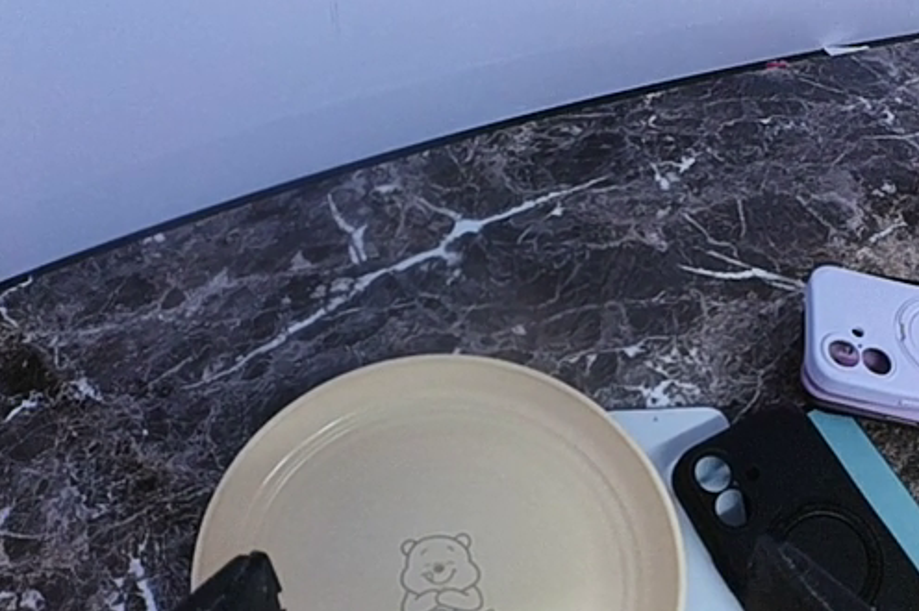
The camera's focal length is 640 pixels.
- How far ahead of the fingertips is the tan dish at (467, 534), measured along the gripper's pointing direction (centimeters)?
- 12.0cm
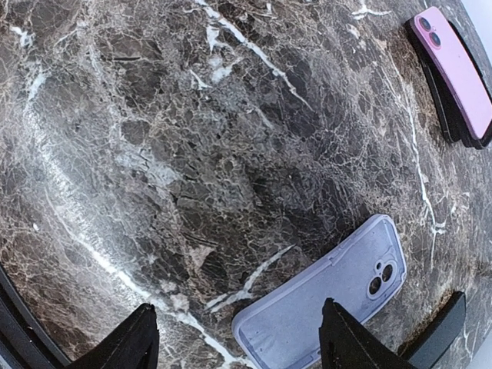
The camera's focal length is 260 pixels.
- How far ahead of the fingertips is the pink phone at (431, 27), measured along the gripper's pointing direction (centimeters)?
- 17.3cm
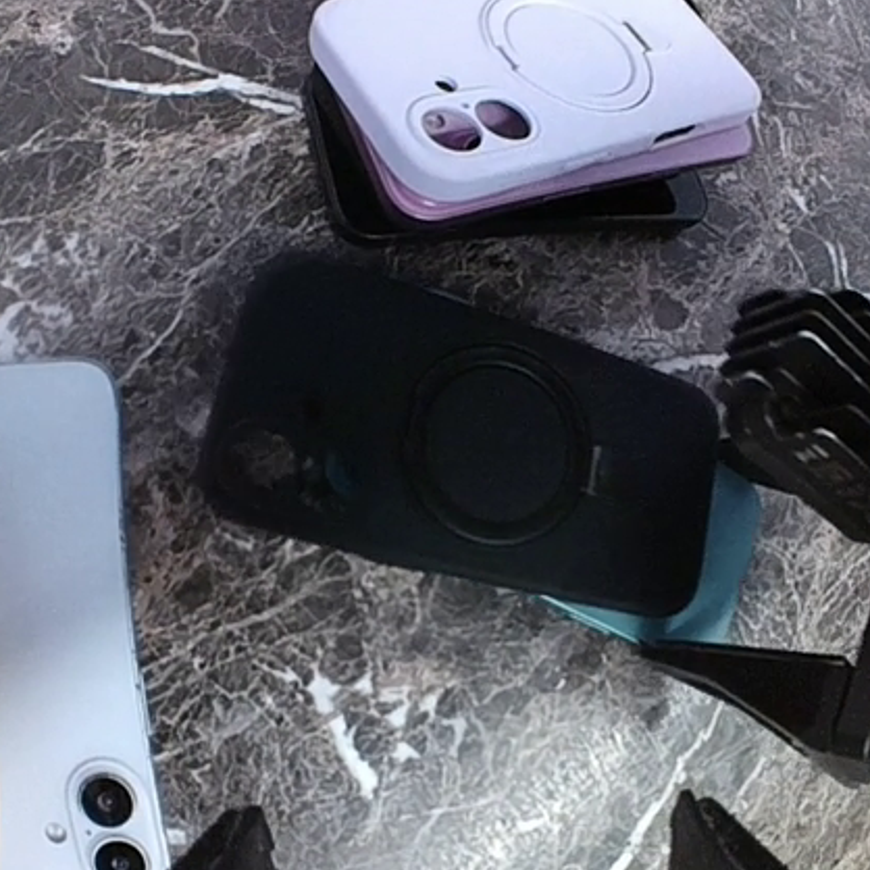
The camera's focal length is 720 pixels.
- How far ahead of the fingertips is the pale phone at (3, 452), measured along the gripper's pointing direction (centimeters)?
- 8.4cm
